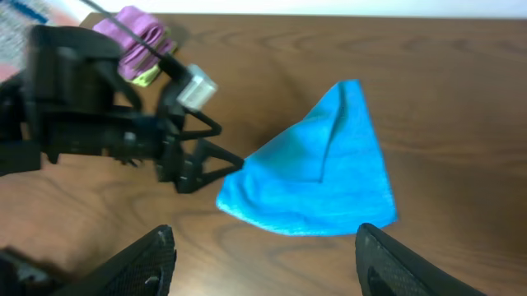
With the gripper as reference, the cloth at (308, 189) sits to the right.
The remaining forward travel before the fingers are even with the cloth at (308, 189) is 12.6 in.
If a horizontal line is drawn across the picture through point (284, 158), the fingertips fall below it.
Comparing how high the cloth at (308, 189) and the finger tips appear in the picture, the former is higher.
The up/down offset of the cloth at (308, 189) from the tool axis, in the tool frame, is 7.4 in down.
